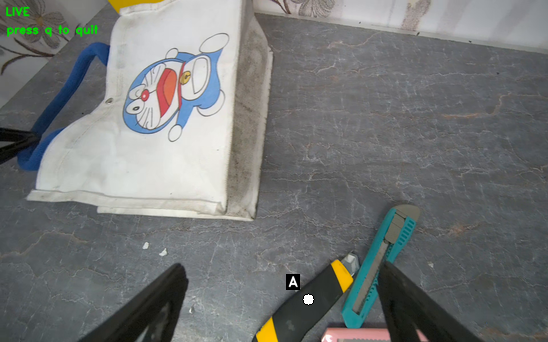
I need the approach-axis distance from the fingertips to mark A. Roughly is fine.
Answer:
7 centimetres
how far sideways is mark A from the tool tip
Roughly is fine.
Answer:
3 centimetres right
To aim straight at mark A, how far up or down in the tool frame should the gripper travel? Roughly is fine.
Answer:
14 centimetres down
